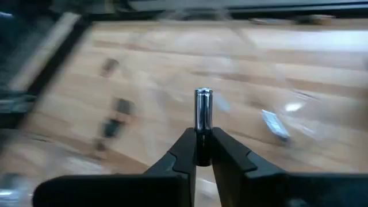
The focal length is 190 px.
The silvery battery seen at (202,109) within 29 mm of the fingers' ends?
Yes.
